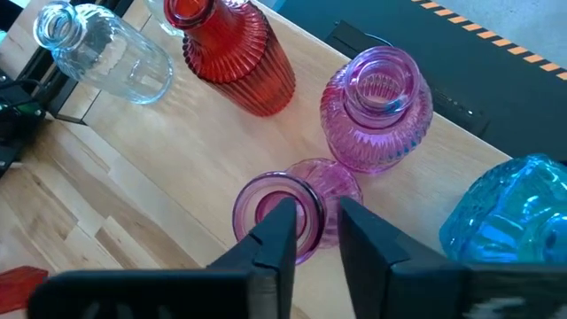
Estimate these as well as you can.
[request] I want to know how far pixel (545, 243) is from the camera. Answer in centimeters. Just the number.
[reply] 11.9
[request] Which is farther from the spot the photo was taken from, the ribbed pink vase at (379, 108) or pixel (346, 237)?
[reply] ribbed pink vase at (379, 108)
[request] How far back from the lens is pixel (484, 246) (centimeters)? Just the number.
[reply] 13.2
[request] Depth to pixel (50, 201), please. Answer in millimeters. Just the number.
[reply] 479
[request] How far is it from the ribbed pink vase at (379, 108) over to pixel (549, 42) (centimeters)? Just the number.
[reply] 144.3
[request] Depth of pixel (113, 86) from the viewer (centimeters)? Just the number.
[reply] 24.1
